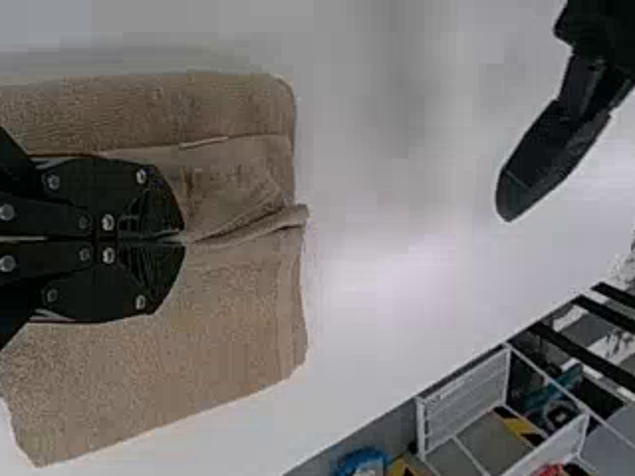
Between the towel located at (157, 367) and the point at (302, 413), the distance is 16.6 cm.
Between the point at (44, 389) and the point at (213, 30), the distance is 23.5 cm.
Between the point at (165, 365) and the point at (471, 56), the distance is 33.4 cm.
Between the point at (620, 280) and the point at (207, 90), the distance is 304.2 cm.
